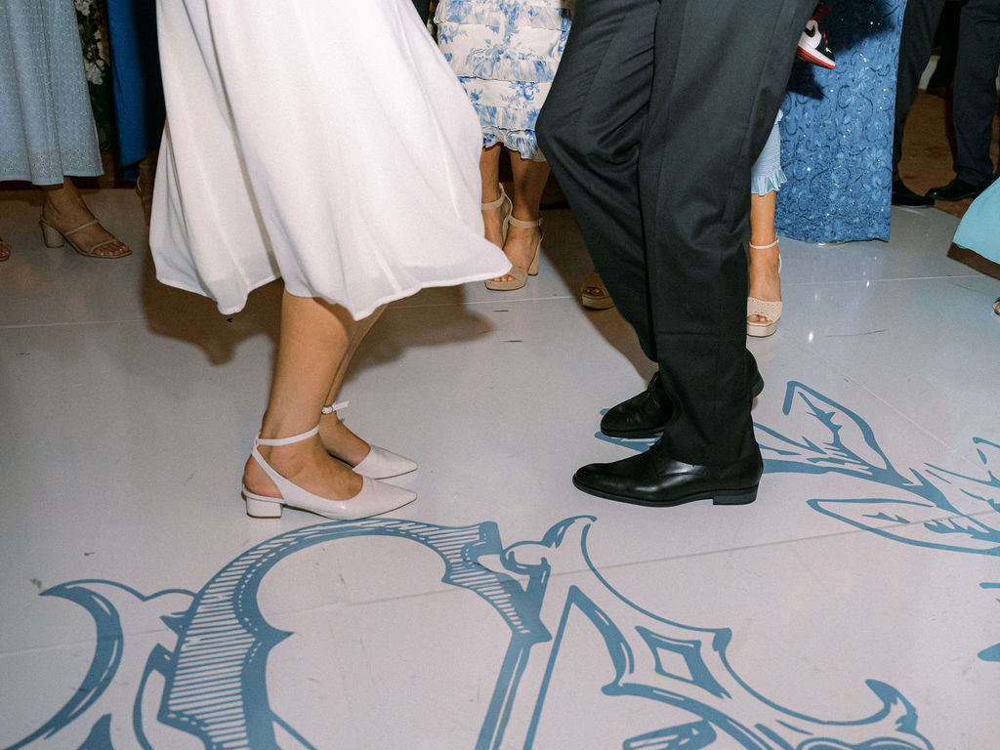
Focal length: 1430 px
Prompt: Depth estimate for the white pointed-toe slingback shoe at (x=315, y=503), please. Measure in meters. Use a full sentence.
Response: The white pointed-toe slingback shoe at (x=315, y=503) appears at a camera distance of 2.15 m.

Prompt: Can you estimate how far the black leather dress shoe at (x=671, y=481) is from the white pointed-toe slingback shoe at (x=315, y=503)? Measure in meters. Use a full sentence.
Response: The white pointed-toe slingback shoe at (x=315, y=503) and the black leather dress shoe at (x=671, y=481) sit about 0.55 m from each other.

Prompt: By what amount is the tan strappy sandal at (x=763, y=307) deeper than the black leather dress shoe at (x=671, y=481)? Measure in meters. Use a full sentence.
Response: Along the optical axis, the tan strappy sandal at (x=763, y=307) is offset behind the black leather dress shoe at (x=671, y=481) by 0.65 m.

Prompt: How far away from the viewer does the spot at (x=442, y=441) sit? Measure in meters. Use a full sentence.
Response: The z-distance from the camera to the spot at (x=442, y=441) is 2.39 m.

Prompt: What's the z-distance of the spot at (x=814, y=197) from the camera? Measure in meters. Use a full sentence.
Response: The spot at (x=814, y=197) has a depth from the camera of 3.50 m.

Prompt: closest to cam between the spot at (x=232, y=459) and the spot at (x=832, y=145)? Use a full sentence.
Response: Between the spot at (x=232, y=459) and the spot at (x=832, y=145), the one closer to the camera is the spot at (x=232, y=459).

